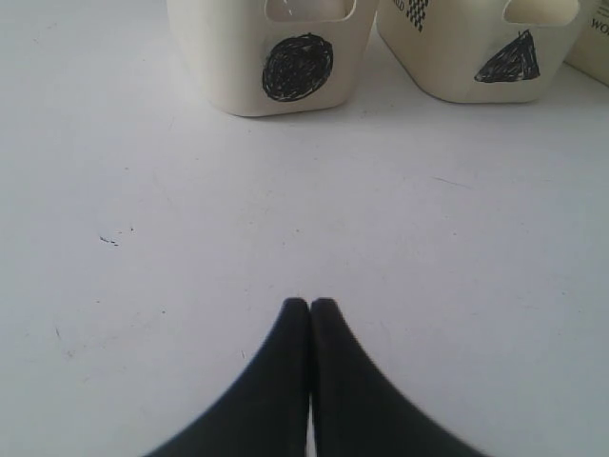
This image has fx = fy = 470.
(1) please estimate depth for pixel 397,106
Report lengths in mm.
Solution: roughly 538 mm
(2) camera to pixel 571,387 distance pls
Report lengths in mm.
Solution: roughly 285 mm
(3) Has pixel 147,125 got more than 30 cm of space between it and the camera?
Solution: yes
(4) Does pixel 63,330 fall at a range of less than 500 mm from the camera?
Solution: yes
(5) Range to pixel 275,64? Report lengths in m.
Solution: roughly 0.440 m
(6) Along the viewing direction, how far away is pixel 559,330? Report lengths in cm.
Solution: roughly 31.9 cm
